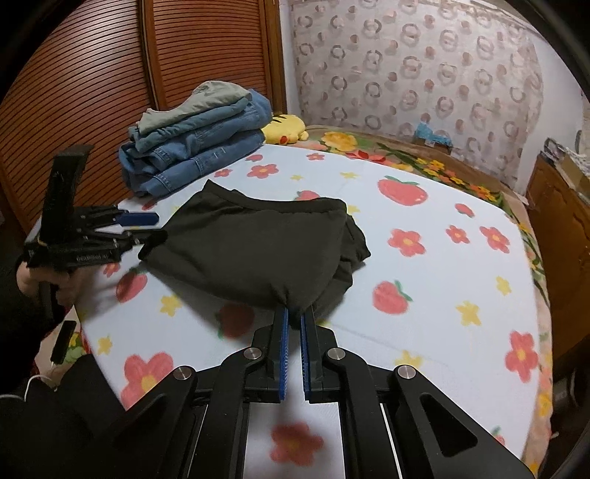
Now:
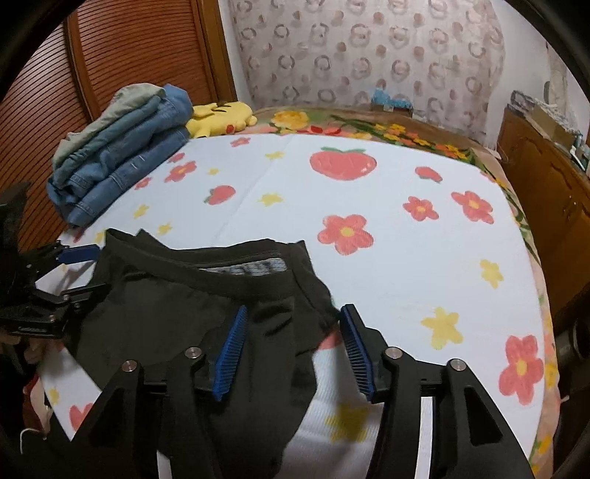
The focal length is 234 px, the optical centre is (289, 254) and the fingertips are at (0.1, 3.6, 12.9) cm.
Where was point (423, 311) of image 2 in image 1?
[457, 301]
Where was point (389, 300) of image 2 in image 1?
[435, 290]
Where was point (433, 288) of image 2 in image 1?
[463, 288]
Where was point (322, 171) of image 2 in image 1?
[388, 195]
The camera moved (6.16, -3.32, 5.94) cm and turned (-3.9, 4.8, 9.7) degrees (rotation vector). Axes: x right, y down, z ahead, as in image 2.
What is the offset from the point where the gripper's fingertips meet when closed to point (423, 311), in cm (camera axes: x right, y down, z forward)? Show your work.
In image 1: (457, 301)
Lens distortion: large, but it mostly cancels out here
Corrected for the turn = (457, 301) rotated by (3.9, -4.8, -9.7) degrees = (432, 257)
Shift in y = 257 − 311 = -54 px
Pixels from centre = 257 − 254 = 3 px
Depth = (focal length × move down − pixels from centre × move ahead) / shift = (234 × (-3.32) − 3 × 5.94) / (-54) = (-776.88 − 17.82) / (-54) = -794.7 / (-54) = 14.7 cm
Right of the camera ≈ 9.8 cm
Down from the camera ≈ 4.1 cm
From the fingertips = (right, down, depth) − fingertips = (9.8, 4.1, 14.7) − (0.1, 3.6, 12.9) = (9.7, 0.5, 1.8) cm
Between the fingers? no
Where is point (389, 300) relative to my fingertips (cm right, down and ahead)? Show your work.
In image 1: (435, 290)
Lens distortion: large, but it mostly cancels out here
Corrected for the turn = (435, 290) rotated by (3.9, -4.8, -9.7) degrees = (411, 250)
Shift in y = 250 − 300 = -50 px
Pixels from centre = 250 − 254 = -4 px
Depth = (focal length × move down − pixels from centre × move ahead) / shift = (234 × (-3.32) − (-4) × 5.94) / (-50) = (-776.88 − (-23.76)) / (-50) = -753.12 / (-50) = 15.1 cm
Right of the camera ≈ 7.1 cm
Down from the camera ≈ 3.2 cm
From the fingertips = (right, down, depth) − fingertips = (7.1, 3.2, 15.1) − (0.1, 3.6, 12.9) = (7.0, -0.4, 2.2) cm
Between the fingers? no
